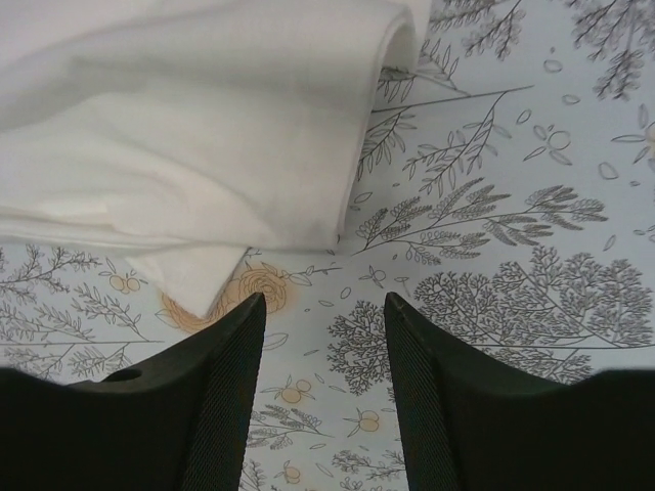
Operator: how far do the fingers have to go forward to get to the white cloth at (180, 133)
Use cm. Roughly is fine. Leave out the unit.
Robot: 8
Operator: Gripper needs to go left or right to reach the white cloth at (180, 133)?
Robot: left
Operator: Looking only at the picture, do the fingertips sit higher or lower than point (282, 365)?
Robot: higher
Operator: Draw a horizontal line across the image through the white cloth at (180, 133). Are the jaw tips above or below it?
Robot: below
